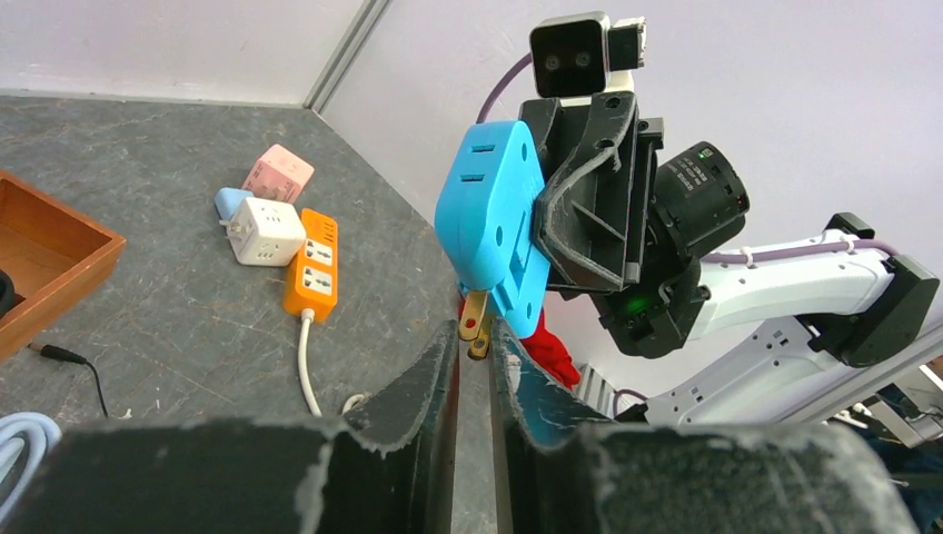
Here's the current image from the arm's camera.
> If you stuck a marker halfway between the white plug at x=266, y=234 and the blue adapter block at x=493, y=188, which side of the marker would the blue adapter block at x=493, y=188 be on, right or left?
right
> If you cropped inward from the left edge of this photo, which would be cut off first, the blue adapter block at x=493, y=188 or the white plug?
the white plug
